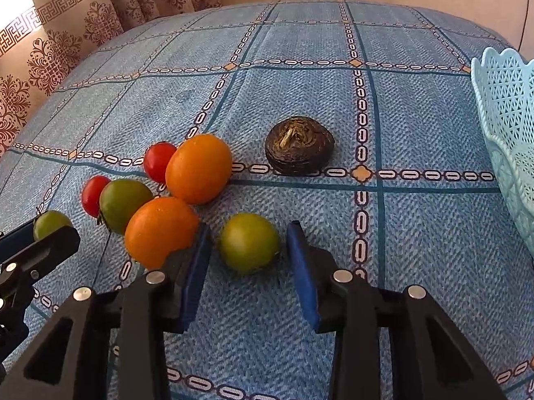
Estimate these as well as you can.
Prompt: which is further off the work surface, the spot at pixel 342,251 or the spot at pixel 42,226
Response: spot at pixel 42,226

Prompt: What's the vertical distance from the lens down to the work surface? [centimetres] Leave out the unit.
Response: 12.3

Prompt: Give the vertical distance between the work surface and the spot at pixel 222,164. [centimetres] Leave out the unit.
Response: 2.0

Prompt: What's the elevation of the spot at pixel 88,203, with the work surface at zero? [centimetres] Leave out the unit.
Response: 2.1

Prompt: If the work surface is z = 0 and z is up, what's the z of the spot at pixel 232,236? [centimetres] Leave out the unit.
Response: 2.1

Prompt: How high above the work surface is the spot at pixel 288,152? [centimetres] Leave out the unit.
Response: 1.7

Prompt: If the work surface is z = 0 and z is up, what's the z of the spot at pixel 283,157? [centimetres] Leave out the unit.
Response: 1.6

